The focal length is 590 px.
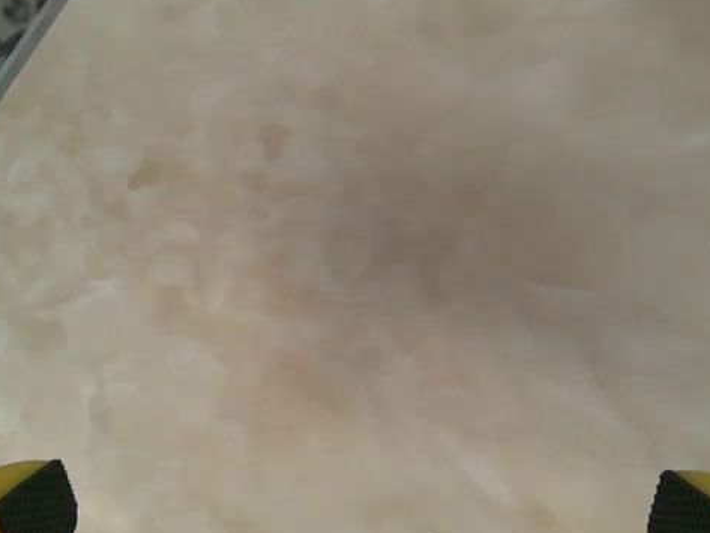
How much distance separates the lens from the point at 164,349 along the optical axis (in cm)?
19.7

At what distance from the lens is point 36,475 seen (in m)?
0.084

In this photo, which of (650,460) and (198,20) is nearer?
(650,460)

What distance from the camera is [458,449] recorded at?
0.173 metres

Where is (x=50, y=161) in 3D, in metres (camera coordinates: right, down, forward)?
(-0.114, -0.039, 0.221)

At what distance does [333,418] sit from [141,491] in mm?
68

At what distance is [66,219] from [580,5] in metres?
0.192

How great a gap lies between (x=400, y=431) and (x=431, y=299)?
1.63 inches

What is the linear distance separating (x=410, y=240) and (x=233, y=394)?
0.075 meters

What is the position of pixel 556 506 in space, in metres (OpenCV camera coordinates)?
(0.057, 0.068, 0.165)

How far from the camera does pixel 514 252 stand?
0.182 metres

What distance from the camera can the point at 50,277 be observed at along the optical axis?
0.210 metres

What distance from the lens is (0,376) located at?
0.206 meters

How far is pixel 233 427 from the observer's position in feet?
0.613

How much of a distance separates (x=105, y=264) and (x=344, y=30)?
0.385 feet

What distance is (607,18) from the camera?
0.628 feet

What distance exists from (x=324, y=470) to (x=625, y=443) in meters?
0.088

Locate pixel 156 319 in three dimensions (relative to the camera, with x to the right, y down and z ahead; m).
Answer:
(-0.067, 0.018, 0.199)

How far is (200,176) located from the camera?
0.208 metres
